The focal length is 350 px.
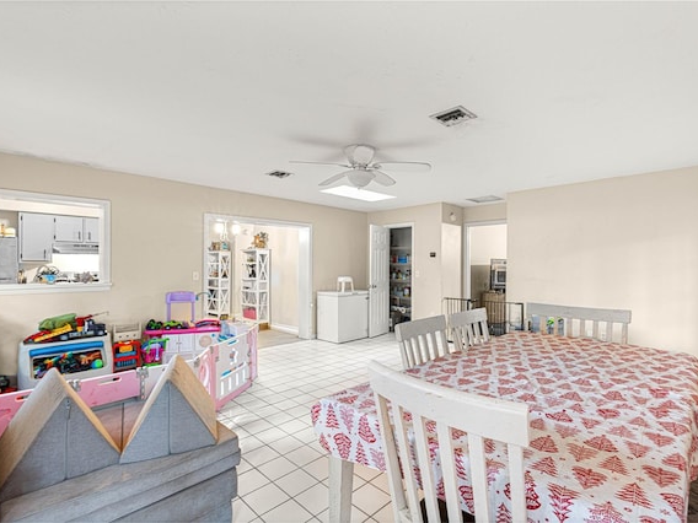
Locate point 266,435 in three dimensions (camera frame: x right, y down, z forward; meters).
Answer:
(-0.65, 1.37, 2.77)

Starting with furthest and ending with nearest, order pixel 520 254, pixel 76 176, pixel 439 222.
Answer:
pixel 439 222, pixel 520 254, pixel 76 176

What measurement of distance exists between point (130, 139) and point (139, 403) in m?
2.33

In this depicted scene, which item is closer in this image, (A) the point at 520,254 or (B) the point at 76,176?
(B) the point at 76,176

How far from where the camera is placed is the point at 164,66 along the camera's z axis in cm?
191

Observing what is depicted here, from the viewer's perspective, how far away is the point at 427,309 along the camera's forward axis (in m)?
6.16

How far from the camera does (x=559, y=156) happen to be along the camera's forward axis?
3352 millimetres

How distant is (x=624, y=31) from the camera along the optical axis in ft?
5.06

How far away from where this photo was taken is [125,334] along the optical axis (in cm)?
403

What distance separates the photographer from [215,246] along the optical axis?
304 inches

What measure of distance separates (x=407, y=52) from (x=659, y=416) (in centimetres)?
192

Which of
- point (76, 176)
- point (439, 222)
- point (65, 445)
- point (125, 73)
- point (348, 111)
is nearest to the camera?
point (65, 445)

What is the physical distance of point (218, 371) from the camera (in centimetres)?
321

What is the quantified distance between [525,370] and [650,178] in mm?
3513

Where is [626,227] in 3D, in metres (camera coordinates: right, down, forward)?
(3.29, -0.40, 4.05)

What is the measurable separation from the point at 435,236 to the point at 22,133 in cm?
520

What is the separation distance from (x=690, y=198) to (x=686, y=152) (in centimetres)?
76

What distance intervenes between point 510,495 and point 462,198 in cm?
512

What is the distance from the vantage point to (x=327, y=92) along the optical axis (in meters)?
2.15

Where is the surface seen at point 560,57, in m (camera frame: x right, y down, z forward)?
(1.08, -1.04, 1.75)

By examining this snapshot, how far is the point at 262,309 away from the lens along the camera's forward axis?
730 cm

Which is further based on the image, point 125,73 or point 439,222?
point 439,222
